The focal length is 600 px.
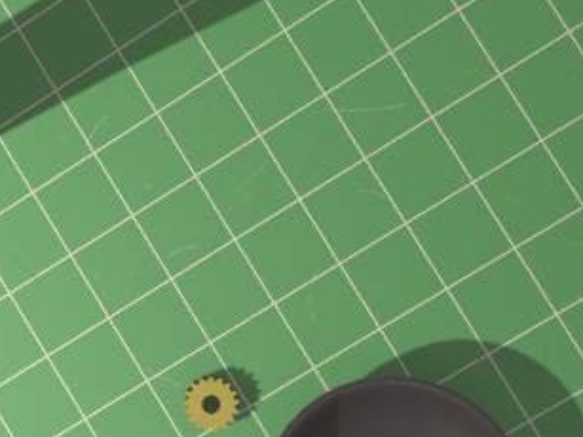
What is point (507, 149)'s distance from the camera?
16.62 inches

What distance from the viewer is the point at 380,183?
0.413m

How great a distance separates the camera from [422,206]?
0.413 meters

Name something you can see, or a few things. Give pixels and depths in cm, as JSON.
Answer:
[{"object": "gear", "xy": [202, 411], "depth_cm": 37.2}]

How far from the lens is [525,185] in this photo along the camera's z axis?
0.420 m

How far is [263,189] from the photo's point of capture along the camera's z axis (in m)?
0.406

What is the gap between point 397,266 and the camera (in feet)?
1.335

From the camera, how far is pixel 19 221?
390mm
